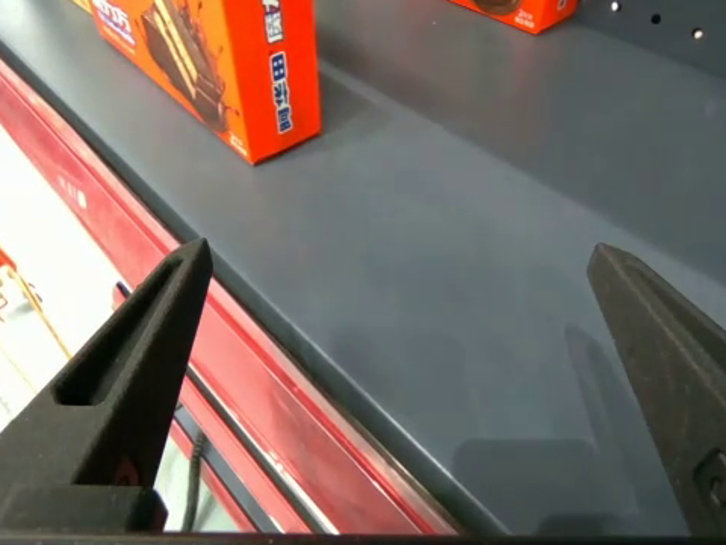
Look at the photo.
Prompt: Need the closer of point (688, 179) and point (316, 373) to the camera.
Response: point (316, 373)

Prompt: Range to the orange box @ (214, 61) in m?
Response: approximately 0.206 m

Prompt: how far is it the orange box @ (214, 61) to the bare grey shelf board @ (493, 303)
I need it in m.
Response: approximately 0.152 m

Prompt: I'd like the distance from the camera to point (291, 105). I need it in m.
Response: approximately 0.223 m

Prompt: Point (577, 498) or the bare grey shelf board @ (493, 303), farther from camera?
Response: the bare grey shelf board @ (493, 303)

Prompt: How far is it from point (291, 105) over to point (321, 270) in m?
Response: approximately 0.082 m

